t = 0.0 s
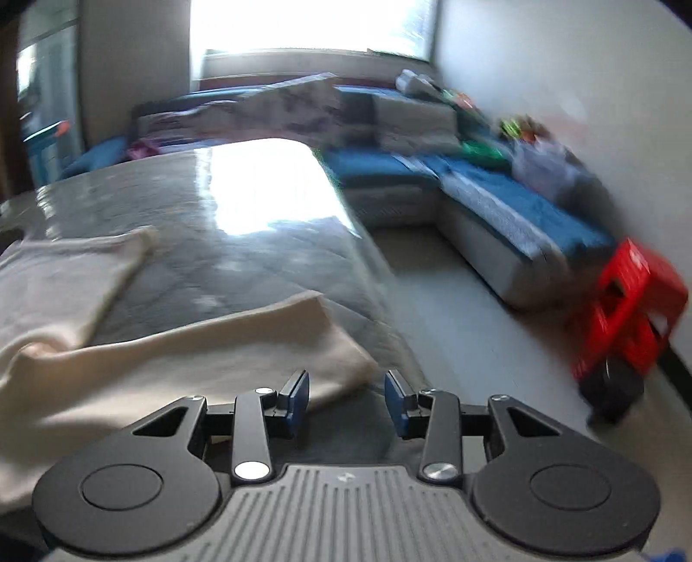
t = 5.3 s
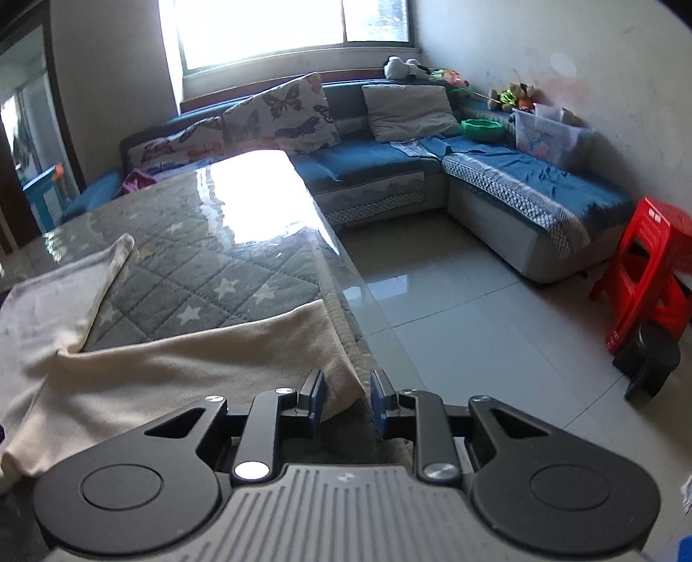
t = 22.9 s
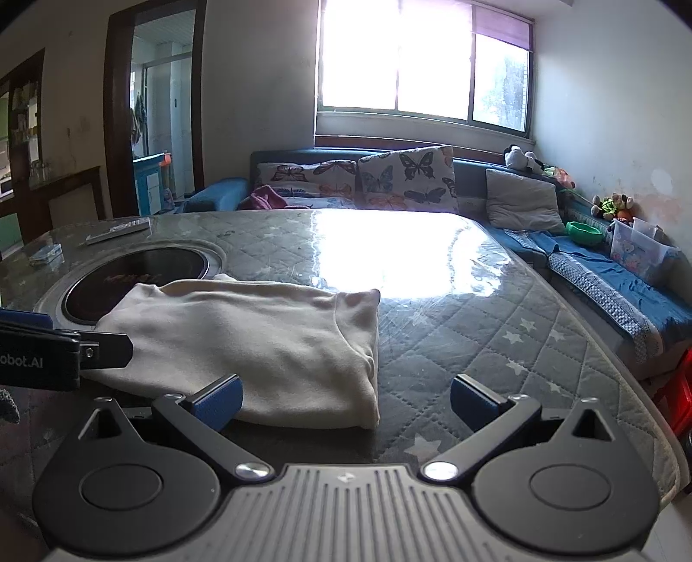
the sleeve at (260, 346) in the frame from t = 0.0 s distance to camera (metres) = 0.20
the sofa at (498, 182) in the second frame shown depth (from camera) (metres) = 1.19
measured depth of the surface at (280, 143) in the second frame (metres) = 1.62
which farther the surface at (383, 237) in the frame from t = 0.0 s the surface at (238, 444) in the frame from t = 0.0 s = surface at (383, 237) in the frame from t = 0.0 s
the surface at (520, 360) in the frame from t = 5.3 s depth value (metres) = 0.96
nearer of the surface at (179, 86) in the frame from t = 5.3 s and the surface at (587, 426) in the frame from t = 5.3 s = surface at (587, 426) in the frame from t = 5.3 s
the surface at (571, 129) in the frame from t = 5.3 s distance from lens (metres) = 1.10
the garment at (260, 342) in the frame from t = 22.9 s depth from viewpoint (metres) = 0.24
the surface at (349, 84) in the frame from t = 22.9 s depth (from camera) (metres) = 2.32
